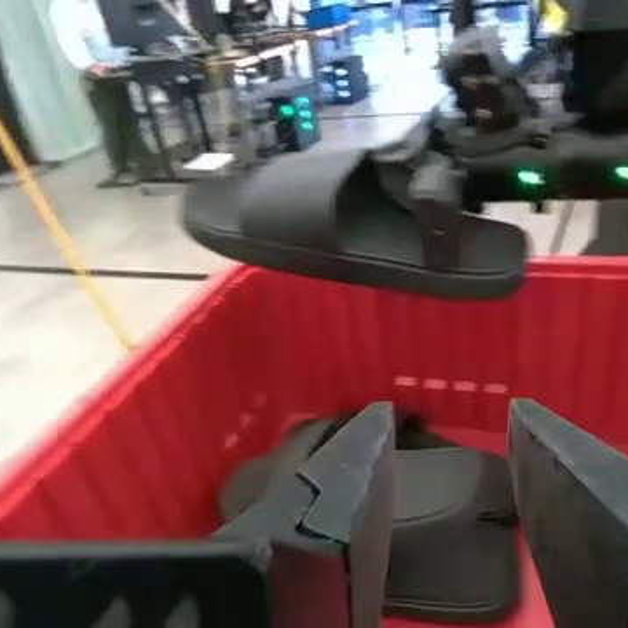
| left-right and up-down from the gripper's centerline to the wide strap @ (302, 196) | 0.070 m to the left, 0.008 m up |
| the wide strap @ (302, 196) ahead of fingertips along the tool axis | 0.260 m |
